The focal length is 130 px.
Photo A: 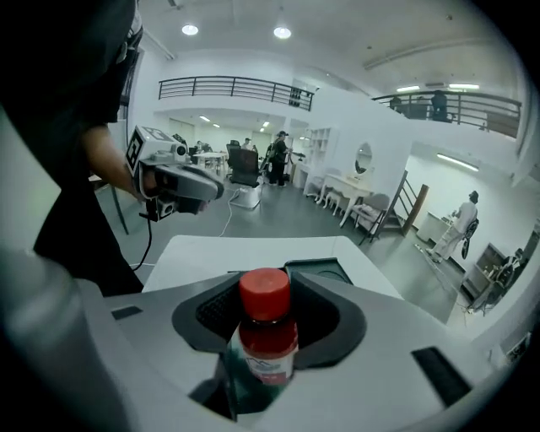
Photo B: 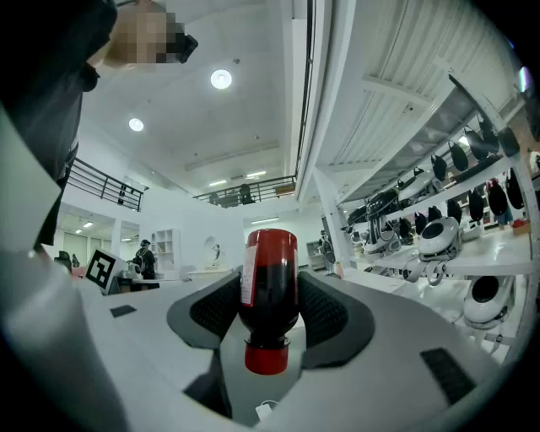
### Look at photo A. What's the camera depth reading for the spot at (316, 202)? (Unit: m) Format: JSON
{"answer_m": 2.99}

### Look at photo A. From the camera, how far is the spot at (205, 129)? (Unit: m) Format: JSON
{"answer_m": 4.76}

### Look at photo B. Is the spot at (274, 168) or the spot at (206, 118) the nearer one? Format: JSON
{"answer": "spot at (206, 118)"}

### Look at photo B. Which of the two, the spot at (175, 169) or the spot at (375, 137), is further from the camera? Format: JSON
{"answer": "spot at (175, 169)"}

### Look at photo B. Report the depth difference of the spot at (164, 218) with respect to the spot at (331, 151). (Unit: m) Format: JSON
{"answer_m": 1.30}

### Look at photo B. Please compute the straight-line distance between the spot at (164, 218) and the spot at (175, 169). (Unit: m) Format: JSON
{"answer_m": 4.17}

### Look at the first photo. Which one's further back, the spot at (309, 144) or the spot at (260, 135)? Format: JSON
{"answer": "spot at (260, 135)"}

